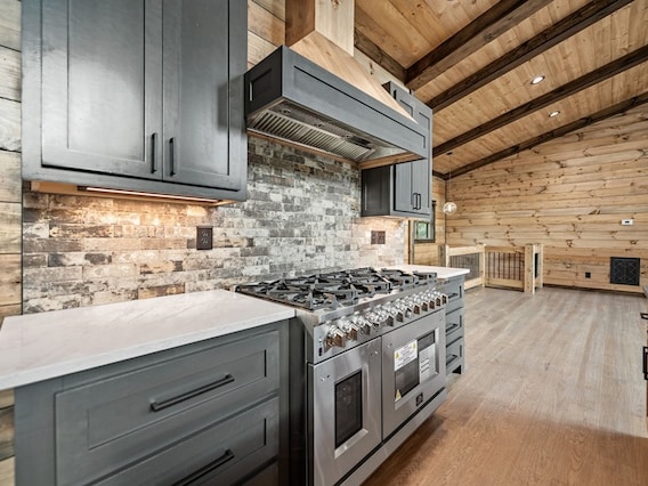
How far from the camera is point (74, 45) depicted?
1.05 meters

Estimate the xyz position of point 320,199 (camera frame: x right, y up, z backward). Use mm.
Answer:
(-29, 334, -2370)

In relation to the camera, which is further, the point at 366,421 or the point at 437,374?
the point at 437,374

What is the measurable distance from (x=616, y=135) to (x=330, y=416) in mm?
8394

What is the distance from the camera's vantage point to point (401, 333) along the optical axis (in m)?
1.71

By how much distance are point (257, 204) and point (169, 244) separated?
1.87 feet

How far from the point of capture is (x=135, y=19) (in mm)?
1177

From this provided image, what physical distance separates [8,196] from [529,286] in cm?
758

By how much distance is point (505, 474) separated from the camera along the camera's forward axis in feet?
5.41

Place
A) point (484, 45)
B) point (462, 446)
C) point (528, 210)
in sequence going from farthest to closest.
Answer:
1. point (528, 210)
2. point (484, 45)
3. point (462, 446)

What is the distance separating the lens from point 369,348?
4.97 feet

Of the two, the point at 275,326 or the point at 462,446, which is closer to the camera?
the point at 275,326

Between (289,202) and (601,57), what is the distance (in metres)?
5.45

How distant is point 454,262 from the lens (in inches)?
292

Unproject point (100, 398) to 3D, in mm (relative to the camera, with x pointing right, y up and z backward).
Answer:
(-603, -422, -853)

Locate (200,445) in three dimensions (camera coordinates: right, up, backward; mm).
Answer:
(-407, -667, -1032)

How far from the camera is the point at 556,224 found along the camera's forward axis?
23.4 feet

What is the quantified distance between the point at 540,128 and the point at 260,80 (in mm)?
7335

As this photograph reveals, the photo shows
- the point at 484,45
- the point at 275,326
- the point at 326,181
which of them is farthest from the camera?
the point at 484,45

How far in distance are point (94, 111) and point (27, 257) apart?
24.9 inches

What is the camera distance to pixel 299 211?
2.21 meters

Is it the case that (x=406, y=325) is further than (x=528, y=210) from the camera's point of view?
No

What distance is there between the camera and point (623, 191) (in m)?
6.30
